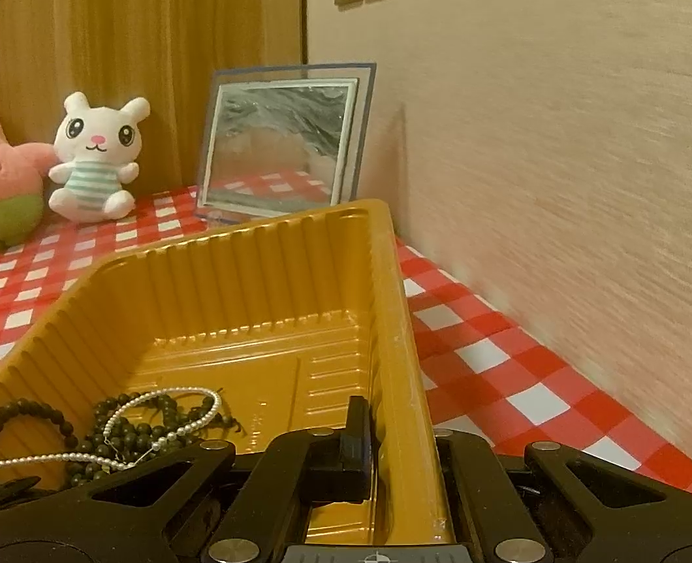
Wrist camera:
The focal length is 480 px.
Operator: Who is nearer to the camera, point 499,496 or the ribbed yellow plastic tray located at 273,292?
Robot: point 499,496
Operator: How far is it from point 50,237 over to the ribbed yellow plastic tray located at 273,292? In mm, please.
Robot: ~435mm
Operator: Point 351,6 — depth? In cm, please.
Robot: ~50.1cm
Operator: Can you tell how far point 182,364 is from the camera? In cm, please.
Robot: ~26.7cm
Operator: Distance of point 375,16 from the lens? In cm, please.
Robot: ~45.3cm
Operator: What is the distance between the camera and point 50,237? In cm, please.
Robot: ~54.5cm
